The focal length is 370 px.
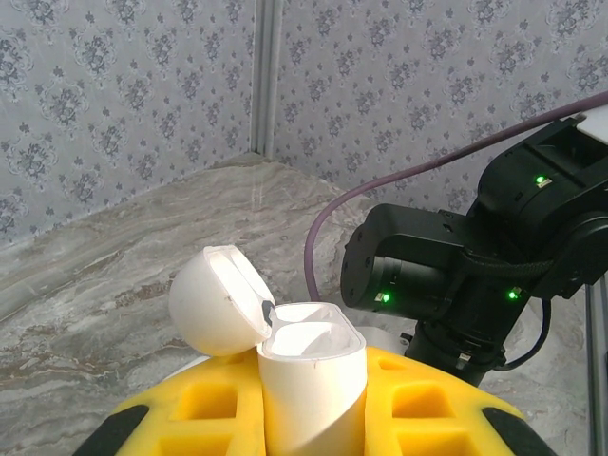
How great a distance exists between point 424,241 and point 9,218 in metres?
0.571

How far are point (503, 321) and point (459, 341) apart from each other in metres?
0.032

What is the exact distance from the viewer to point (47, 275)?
0.471 metres

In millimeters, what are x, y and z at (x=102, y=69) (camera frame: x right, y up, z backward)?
(-307, 236, -548)

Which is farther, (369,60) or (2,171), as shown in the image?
(369,60)

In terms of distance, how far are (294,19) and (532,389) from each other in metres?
0.756

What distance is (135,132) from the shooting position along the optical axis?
0.635m

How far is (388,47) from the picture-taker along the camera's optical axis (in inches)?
27.07

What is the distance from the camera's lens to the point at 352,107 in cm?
77.3

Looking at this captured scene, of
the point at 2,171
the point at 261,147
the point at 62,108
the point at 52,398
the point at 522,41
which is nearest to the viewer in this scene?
the point at 52,398

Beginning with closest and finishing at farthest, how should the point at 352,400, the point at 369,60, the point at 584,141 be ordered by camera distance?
1. the point at 352,400
2. the point at 584,141
3. the point at 369,60

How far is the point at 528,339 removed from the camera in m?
0.481

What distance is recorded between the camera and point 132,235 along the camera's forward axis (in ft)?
1.847

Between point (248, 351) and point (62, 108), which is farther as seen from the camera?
point (62, 108)

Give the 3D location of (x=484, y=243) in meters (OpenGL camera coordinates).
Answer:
(0.110, -0.010, -0.234)

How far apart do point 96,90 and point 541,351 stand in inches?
28.16

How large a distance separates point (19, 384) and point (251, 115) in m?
0.686

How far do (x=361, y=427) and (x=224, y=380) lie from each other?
0.027m

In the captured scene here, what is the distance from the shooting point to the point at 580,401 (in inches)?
16.23

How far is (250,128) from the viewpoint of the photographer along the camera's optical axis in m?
0.894

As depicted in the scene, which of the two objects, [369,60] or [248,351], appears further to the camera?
[369,60]

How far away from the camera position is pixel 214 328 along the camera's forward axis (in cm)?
6.5

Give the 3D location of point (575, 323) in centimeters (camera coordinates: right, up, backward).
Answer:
(37.4, -13.3, -51.7)
